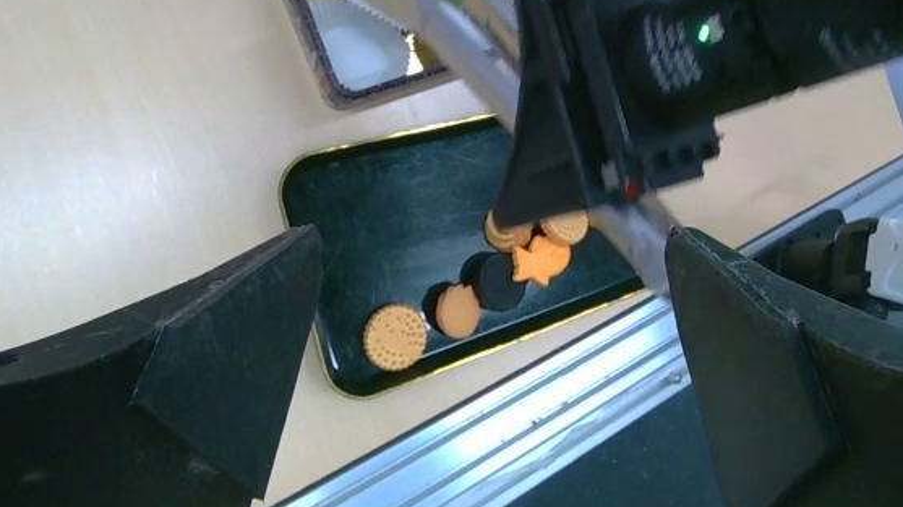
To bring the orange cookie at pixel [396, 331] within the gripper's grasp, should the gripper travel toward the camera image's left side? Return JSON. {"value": "yes"}
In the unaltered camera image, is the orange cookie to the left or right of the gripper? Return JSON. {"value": "left"}
